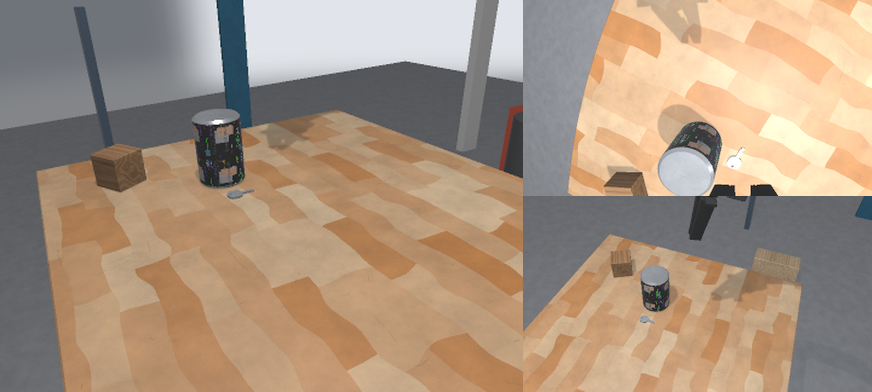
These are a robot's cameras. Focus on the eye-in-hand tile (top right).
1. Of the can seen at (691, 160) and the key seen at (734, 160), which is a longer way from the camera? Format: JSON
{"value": "key"}
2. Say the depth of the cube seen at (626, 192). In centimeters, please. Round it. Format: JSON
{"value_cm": 38}
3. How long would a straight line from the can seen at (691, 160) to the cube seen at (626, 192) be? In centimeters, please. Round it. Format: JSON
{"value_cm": 17}
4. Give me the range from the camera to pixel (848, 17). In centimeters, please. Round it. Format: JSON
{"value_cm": 31}
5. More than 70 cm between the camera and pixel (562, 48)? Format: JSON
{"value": true}
